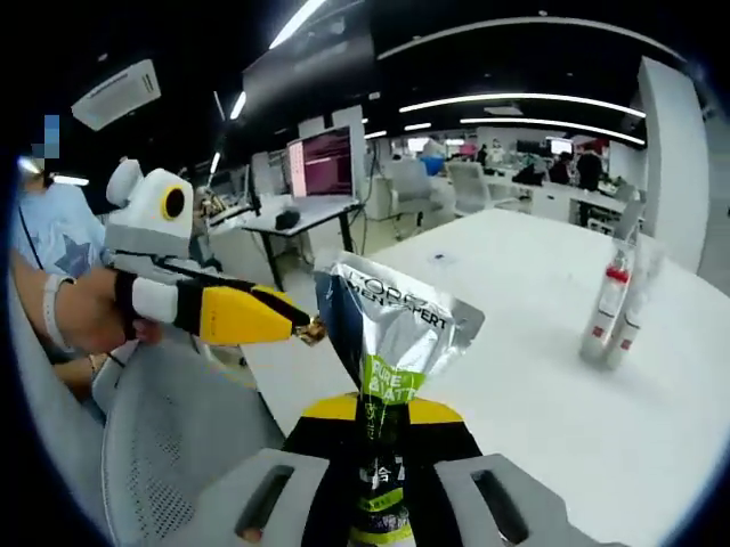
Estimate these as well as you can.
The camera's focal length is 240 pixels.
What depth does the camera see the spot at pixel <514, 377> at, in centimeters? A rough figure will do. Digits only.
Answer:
25
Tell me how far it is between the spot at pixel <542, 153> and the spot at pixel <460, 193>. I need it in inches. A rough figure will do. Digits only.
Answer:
144
